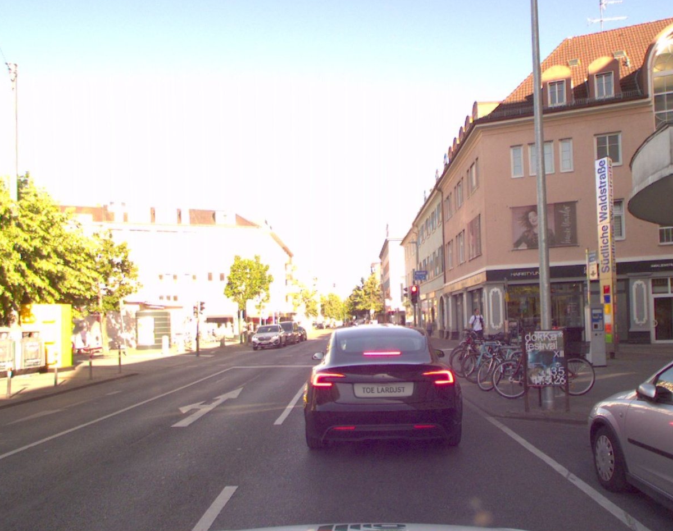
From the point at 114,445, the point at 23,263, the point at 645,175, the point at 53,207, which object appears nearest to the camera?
the point at 114,445

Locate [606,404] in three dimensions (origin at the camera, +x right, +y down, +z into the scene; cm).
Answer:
(239, 122, 464)

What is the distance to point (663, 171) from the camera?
350 inches

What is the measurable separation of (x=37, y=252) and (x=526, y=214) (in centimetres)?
2126

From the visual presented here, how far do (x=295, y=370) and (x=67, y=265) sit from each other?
11.7 m

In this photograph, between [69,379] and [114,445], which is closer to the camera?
[114,445]

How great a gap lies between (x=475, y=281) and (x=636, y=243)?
8.05m

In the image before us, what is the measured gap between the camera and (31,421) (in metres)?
9.61

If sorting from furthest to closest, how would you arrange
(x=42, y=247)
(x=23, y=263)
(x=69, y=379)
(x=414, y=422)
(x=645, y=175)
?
(x=42, y=247), (x=23, y=263), (x=69, y=379), (x=645, y=175), (x=414, y=422)

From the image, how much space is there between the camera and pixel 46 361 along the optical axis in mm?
19561

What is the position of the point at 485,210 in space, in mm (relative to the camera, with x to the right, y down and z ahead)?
(7527, -2665, 27527)

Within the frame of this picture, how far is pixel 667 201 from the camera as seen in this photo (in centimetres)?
1102

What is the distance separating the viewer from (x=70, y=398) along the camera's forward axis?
518 inches

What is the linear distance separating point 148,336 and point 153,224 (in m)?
48.2

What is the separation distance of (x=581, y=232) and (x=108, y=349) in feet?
92.1

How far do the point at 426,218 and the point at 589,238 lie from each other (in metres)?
24.1

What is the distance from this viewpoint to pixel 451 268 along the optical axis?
38.0 m

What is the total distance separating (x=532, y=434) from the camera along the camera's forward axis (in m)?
6.69

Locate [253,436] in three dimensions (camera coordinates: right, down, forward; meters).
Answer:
(-1.10, 2.25, 7.06)

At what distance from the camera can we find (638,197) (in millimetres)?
10547

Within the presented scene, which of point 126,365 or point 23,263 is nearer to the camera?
point 23,263

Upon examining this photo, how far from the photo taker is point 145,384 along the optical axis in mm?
15169

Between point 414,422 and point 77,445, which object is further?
point 77,445
